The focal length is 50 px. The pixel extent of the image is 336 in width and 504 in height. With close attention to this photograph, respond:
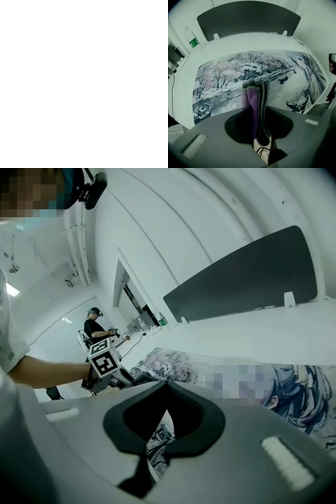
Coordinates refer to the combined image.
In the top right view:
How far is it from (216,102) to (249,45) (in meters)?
0.279

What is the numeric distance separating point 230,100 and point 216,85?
0.070 m

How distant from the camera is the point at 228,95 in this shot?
13.6 cm

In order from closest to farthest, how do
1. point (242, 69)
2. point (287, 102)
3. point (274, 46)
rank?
point (287, 102) < point (242, 69) < point (274, 46)

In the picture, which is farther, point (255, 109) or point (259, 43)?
point (259, 43)

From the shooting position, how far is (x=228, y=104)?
128mm

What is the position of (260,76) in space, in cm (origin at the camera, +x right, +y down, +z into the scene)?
(2.7, -2.4, 15.3)

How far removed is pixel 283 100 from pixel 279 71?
102 mm

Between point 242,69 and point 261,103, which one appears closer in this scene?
point 261,103

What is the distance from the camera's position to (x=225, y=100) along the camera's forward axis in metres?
0.131

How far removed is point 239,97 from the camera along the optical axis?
0.438ft

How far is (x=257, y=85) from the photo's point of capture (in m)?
0.100

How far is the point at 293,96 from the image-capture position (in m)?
0.125

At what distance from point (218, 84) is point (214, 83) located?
18 millimetres

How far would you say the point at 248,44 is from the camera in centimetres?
22.3

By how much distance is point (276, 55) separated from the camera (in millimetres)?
188

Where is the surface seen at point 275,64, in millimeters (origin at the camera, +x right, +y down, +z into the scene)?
(88, -77, 169)
